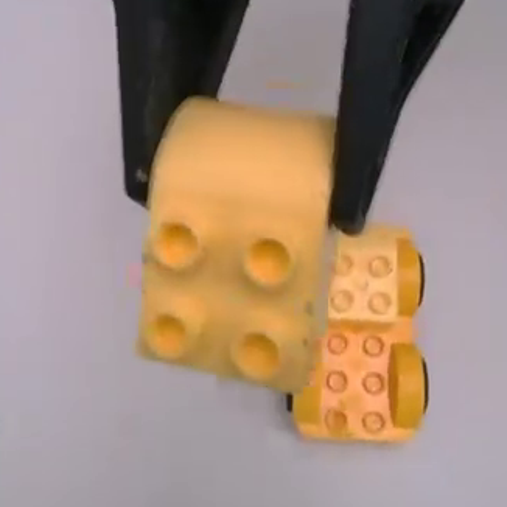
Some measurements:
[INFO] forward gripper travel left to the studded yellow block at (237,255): 1.5 centimeters.
